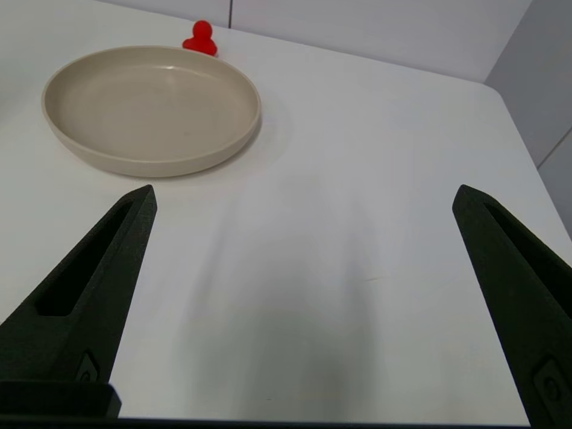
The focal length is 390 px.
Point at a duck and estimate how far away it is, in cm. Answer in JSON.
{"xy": [200, 38], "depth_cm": 50.1}
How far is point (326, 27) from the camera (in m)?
0.588
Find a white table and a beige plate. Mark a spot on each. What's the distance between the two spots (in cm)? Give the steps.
White table: pixel (393, 176), depth ≈ 40.5 cm
Beige plate: pixel (151, 109), depth ≈ 41.7 cm
Gap across the image ≈ 26.6 cm
Depth gap = 41.7 − 40.5 = 1.2 cm
Total distance = √(gap across the image² + depth gap²) = √(26.6² + 1.2²) = 26.6 cm
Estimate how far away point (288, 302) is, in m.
0.281
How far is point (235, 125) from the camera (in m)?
0.414
